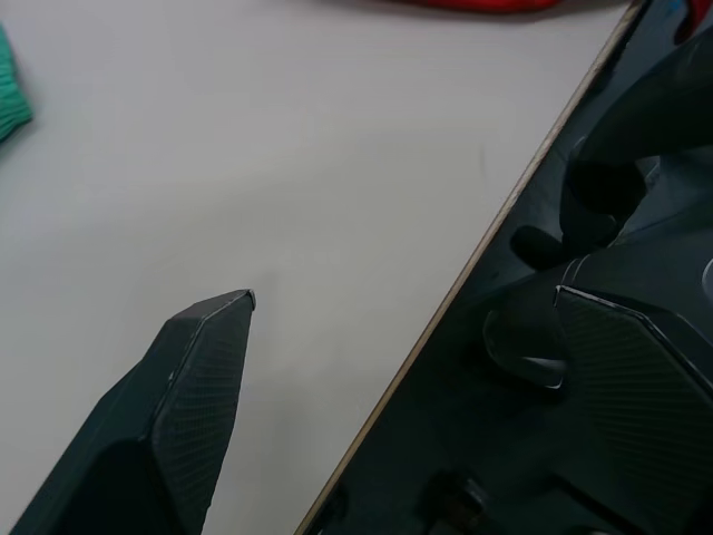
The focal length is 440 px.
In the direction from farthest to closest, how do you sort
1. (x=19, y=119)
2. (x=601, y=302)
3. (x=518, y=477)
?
(x=518, y=477)
(x=19, y=119)
(x=601, y=302)

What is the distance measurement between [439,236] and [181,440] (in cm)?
9.6

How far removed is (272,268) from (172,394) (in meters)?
0.077

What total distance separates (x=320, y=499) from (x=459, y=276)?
0.071 metres

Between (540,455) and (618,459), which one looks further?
(540,455)

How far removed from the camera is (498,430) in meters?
0.784

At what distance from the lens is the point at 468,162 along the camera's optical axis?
0.146 metres

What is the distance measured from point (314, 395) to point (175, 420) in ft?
0.199

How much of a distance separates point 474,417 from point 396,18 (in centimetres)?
75.0

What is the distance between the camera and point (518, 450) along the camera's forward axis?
2.534 ft

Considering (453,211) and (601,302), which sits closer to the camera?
(601,302)

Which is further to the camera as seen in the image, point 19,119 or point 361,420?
point 19,119

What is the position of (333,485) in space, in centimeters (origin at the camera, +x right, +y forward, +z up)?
(-0.6, 11.0, -5.5)

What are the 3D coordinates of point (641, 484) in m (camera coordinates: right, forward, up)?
(0.046, 0.071, -0.036)

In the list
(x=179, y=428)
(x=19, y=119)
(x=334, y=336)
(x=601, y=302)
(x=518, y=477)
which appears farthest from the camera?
(x=518, y=477)

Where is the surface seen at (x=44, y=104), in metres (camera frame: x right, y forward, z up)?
(-0.132, 0.184, 0.067)

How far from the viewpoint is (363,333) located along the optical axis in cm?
12.6

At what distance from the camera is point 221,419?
0.077m

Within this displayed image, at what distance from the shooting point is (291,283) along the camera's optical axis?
0.134 m

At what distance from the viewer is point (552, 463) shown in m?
0.747

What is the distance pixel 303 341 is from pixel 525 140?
0.098 meters

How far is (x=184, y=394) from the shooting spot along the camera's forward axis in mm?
64

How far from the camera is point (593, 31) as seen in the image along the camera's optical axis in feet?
0.520
